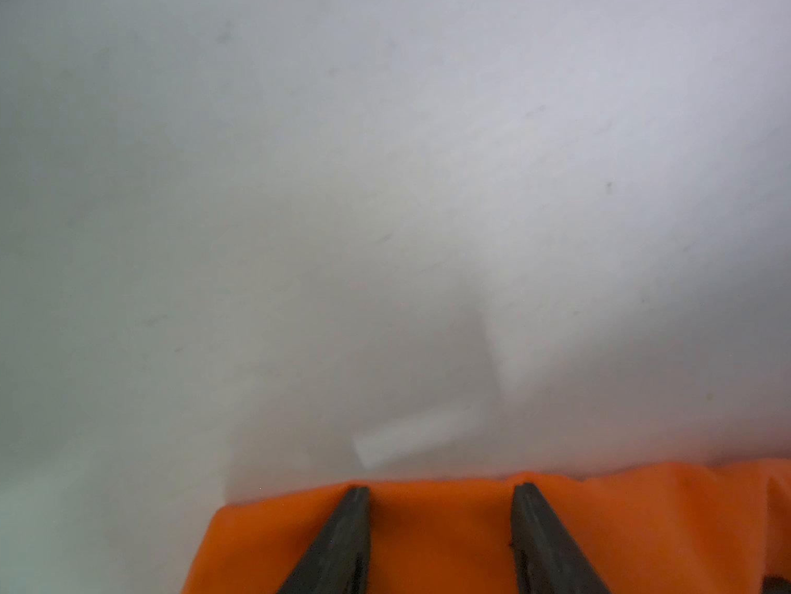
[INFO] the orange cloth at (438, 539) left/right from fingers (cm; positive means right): -0.2
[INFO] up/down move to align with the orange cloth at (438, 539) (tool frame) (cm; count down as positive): 0.4
